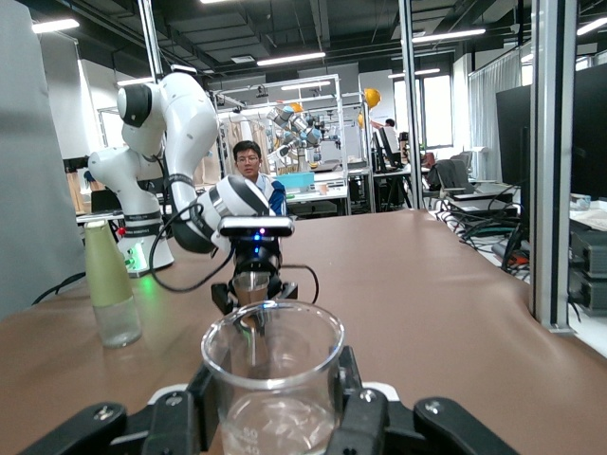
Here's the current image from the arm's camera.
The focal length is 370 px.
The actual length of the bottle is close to 0.236 metres.
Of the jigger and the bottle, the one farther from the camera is the bottle.
